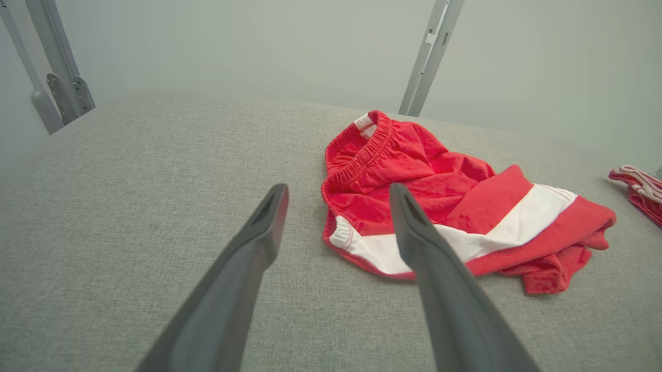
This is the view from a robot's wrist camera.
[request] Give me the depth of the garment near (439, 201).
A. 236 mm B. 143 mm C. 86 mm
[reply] A
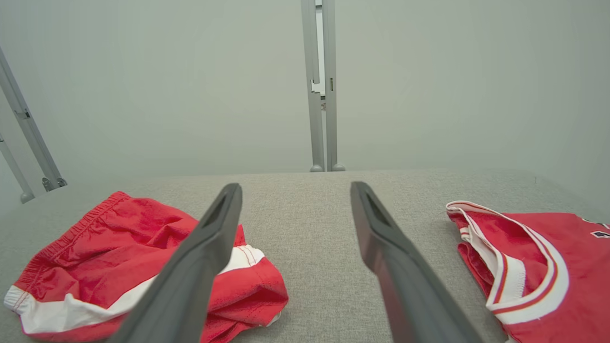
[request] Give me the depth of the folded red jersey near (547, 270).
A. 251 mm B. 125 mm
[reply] A
